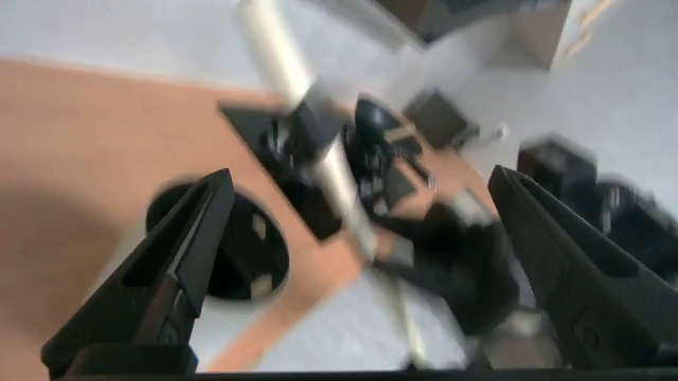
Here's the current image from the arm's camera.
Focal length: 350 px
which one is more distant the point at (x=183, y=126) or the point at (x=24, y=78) The point at (x=183, y=126) is deeper.
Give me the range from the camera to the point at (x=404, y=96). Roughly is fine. 67 inches or so.
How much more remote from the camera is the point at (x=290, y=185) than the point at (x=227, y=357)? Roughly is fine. Estimated 15 inches.
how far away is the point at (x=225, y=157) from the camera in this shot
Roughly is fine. 28 inches or so.
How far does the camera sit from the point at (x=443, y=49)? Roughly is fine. Close to 58 inches.
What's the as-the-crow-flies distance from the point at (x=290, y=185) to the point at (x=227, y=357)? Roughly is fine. They're about 17 inches apart.
